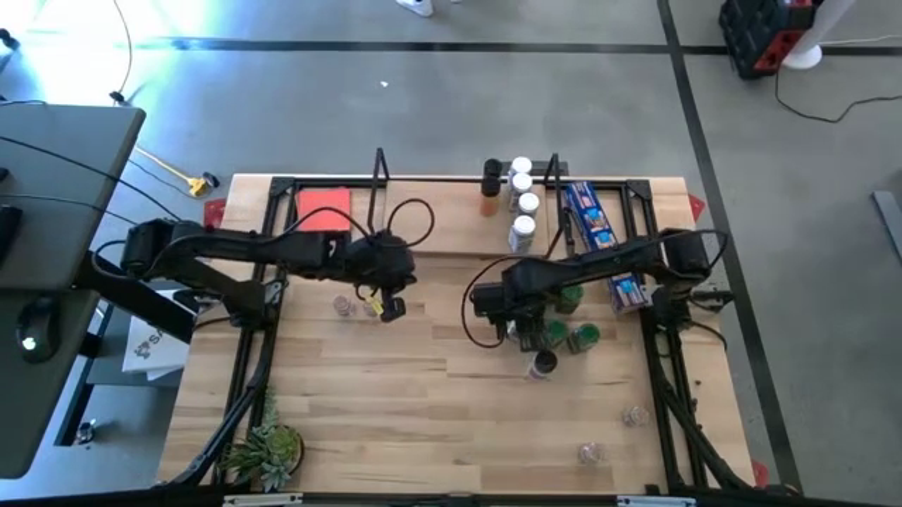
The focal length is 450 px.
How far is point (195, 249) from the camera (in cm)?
66.8
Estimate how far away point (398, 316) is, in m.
0.825
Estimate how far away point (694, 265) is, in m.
0.673
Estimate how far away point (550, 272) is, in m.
0.743
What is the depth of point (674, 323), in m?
0.905
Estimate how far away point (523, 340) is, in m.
0.898
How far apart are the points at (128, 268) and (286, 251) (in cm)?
23.7
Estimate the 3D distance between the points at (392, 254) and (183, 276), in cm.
35.6
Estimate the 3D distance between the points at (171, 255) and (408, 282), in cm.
40.9
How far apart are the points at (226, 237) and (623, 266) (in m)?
0.608
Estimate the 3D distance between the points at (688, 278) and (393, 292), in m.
0.505
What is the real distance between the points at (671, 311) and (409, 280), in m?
0.524
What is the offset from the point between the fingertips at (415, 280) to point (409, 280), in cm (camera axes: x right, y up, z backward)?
-0.9, 0.2, 3.1
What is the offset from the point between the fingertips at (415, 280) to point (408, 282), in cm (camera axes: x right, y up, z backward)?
-1.1, 0.0, 3.9
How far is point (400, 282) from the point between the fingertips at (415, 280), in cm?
7.5
